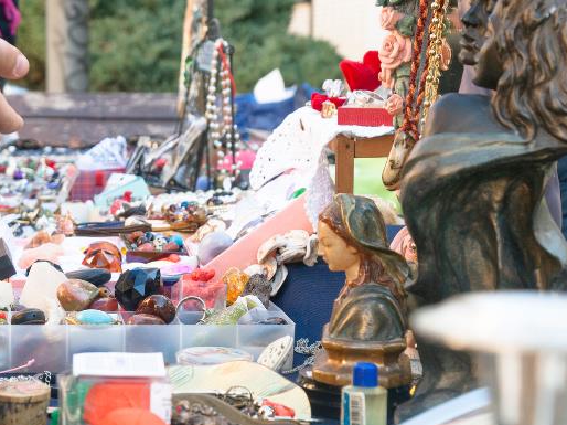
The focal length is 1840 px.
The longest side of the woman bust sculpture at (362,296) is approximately 13 centimetres.
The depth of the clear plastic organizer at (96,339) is 140 centimetres.
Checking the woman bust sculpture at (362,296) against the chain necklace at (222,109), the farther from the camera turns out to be the chain necklace.
